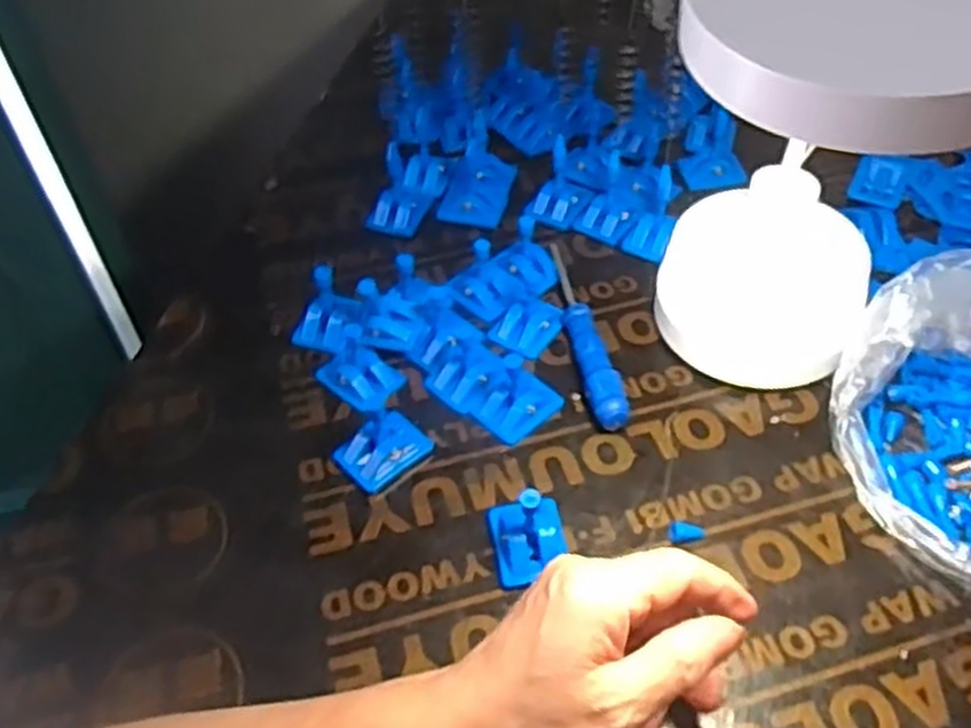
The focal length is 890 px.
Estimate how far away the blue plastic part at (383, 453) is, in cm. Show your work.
Edges: (413, 423), (353, 484)
Real span across the line of sight: about 4.6 cm
Apparent span = sqrt((413 - 353)^2 + (484 - 423)^2) = 86 px
Depth = focal length * real span / apparent span = 890 * 4.6 / 86 = 47.6 cm
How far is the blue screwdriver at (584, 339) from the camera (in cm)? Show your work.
Edges: (555, 246), (618, 431)
Real span across the line of sight: about 11.6 cm
Apparent span = sqrt((618 - 555)^2 + (431 - 246)^2) = 195 px
Depth = focal length * real span / apparent span = 890 * 11.6 / 195 = 52.9 cm
